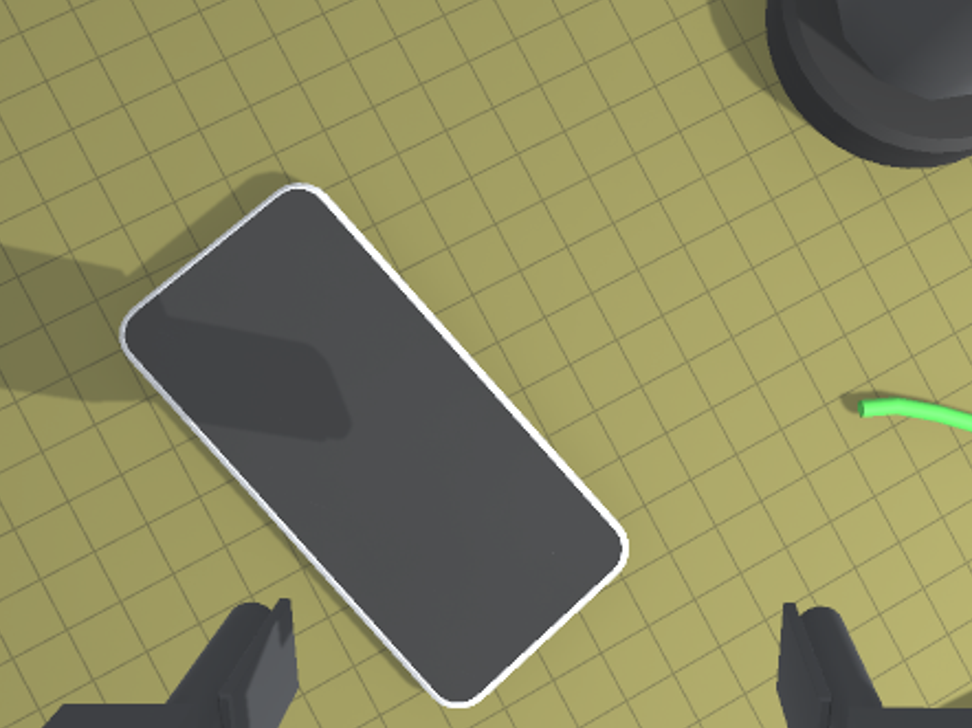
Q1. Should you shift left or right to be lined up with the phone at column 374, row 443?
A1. Left

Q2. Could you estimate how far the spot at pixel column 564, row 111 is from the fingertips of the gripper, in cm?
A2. 15.8 cm

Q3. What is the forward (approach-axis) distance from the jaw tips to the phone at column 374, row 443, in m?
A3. 0.081 m

